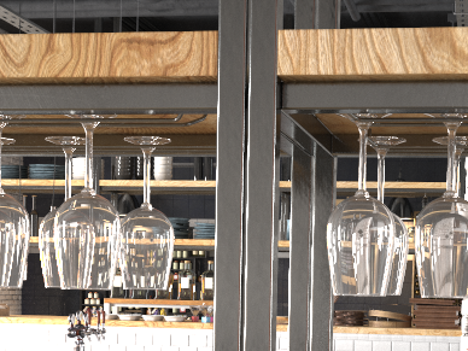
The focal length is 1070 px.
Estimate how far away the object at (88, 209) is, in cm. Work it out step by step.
Endpoints: (92, 119), (82, 290)
Real size ~ 26.0 cm
Apparent size = sqrt((92 - 82)**2 + (290 - 119)**2) = 171 px
Depth = focal length * real size / apparent size = 1070 * 26.0 / 171 = 162.7 cm
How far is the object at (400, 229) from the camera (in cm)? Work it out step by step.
Endpoints: (386, 136), (389, 295)
Real size ~ 27.5 cm
Apparent size = sqrt((389 - 386)**2 + (295 - 136)**2) = 159 px
Depth = focal length * real size / apparent size = 1070 * 27.5 / 159 = 185.1 cm
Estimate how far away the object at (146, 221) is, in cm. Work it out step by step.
Endpoints: (147, 136), (146, 289)
Real size ~ 27.4 cm
Apparent size = sqrt((147 - 146)**2 + (289 - 136)**2) = 153 px
Depth = focal length * real size / apparent size = 1070 * 27.4 / 153 = 191.6 cm
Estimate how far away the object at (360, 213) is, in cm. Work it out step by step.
Endpoints: (361, 120), (360, 296)
Real size ~ 25.8 cm
Apparent size = sqrt((361 - 360)**2 + (296 - 120)**2) = 176 px
Depth = focal length * real size / apparent size = 1070 * 25.8 / 176 = 156.9 cm
